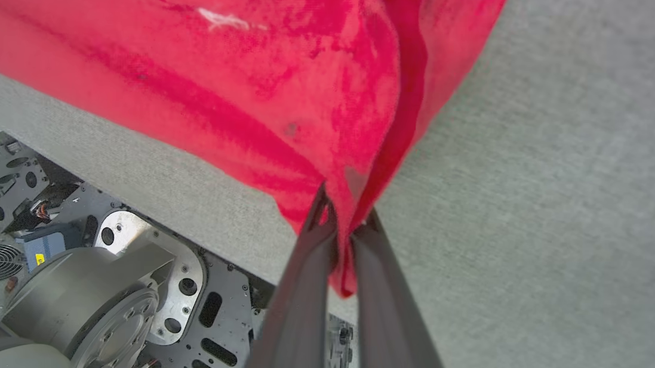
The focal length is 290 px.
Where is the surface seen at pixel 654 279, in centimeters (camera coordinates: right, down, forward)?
(13.7, 4.1, 11.3)

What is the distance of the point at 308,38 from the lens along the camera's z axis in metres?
0.112

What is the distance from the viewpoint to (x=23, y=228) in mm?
483

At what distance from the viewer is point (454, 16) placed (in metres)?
0.099

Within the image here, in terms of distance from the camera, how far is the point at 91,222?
460 millimetres

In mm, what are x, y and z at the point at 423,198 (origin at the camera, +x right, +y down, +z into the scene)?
(42, 6, 127)

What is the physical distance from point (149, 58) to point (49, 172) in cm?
43.9

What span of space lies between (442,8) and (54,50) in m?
0.187

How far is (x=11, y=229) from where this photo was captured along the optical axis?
47.4 cm

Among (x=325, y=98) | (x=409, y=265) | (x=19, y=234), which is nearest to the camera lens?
(x=325, y=98)

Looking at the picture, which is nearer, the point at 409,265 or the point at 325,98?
the point at 325,98

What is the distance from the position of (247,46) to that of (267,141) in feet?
0.132

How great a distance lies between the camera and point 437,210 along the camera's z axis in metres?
0.127

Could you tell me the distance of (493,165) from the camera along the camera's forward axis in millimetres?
116

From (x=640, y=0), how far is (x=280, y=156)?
0.478ft

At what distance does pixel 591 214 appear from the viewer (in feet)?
0.369

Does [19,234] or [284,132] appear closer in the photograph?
[284,132]

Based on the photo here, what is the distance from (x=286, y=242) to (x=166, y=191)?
0.235 ft

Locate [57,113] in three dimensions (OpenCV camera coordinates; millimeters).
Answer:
(-154, -40, 165)

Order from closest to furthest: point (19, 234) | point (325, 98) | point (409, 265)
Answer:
point (325, 98), point (409, 265), point (19, 234)

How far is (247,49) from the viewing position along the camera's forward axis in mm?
120

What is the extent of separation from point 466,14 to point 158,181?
0.539ft
